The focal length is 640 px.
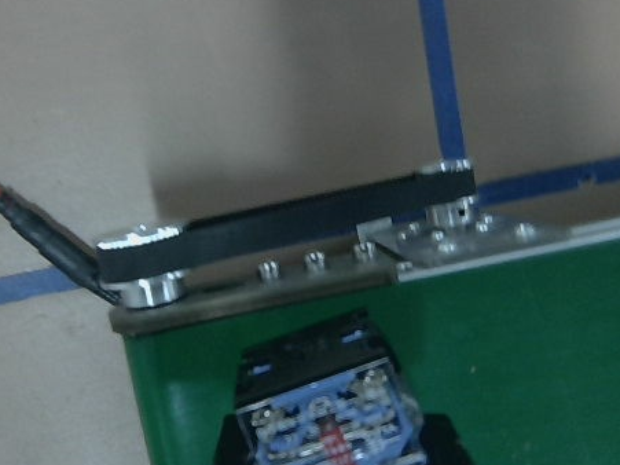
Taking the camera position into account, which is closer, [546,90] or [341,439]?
[341,439]

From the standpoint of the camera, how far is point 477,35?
9.81 inches

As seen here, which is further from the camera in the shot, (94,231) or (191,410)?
(94,231)

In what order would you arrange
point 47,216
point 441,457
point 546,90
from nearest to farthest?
1. point 441,457
2. point 47,216
3. point 546,90

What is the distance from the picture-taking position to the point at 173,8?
23.0cm

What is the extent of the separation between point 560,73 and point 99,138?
0.181 metres

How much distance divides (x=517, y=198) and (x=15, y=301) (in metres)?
0.199

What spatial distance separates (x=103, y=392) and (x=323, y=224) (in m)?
0.119

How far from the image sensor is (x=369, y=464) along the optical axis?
5.24 inches

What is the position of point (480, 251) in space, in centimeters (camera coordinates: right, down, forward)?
(5.0, 0.5, 19.0)

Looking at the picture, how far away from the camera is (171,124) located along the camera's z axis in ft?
0.773

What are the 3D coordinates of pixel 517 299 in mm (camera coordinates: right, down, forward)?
(60, 19, 189)

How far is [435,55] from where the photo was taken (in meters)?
0.248

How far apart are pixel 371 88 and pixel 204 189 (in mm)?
75

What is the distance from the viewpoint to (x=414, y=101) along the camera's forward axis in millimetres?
249

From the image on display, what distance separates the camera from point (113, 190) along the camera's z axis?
23.5 centimetres

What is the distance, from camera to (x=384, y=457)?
0.447ft

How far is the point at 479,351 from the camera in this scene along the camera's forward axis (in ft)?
0.621

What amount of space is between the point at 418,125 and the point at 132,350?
140 millimetres

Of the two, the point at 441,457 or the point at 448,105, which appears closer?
the point at 441,457

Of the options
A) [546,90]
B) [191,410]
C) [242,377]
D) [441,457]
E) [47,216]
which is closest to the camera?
[441,457]

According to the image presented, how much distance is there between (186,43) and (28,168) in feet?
0.243

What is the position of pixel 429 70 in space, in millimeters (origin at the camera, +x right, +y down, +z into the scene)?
(46, -63, 248)
